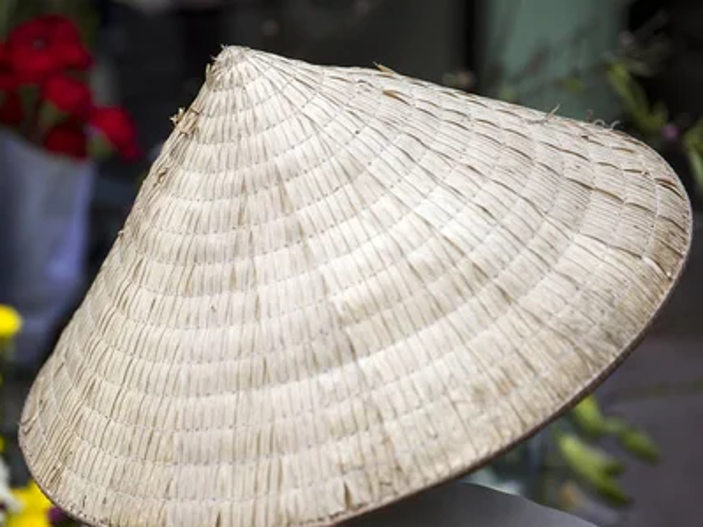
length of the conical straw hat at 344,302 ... 43.2 centimetres
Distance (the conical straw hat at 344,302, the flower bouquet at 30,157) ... 93.7 centimetres
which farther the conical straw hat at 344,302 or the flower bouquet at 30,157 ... the flower bouquet
